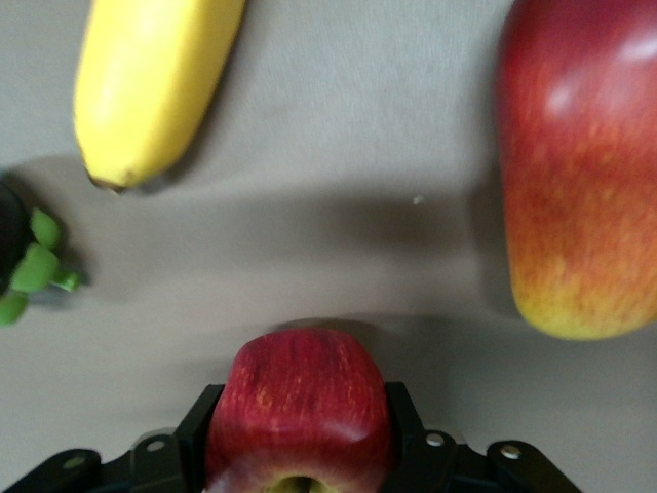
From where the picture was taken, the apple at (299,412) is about 11.7 cm away.
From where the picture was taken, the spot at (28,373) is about 19.8 cm away.
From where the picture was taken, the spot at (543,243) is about 11.1 cm away.
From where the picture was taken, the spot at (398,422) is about 12.6 cm away.
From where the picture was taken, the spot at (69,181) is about 16.7 cm away.
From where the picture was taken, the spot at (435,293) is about 16.0 cm away.
